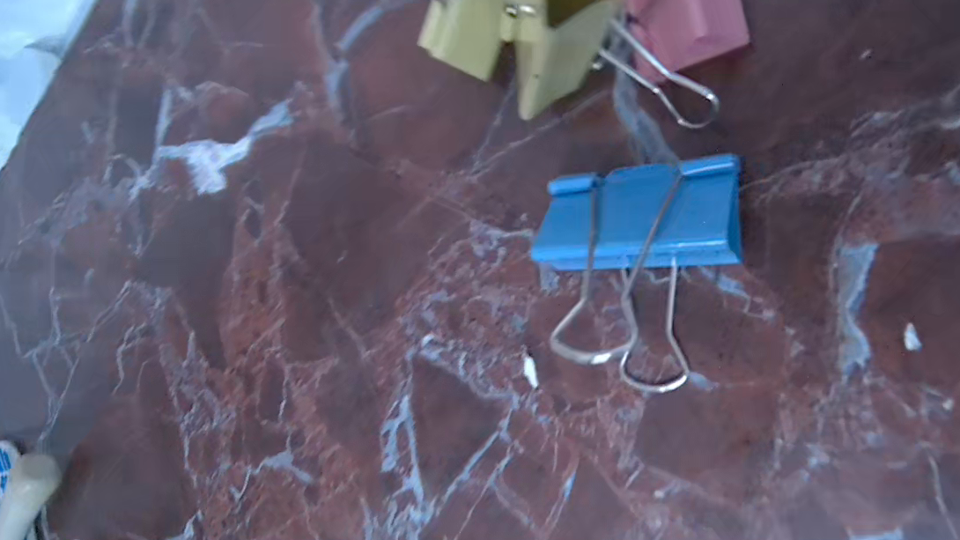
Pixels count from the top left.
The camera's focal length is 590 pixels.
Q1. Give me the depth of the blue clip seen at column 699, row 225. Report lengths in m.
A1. About 0.140 metres.

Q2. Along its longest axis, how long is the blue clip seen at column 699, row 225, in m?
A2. About 0.051 metres.

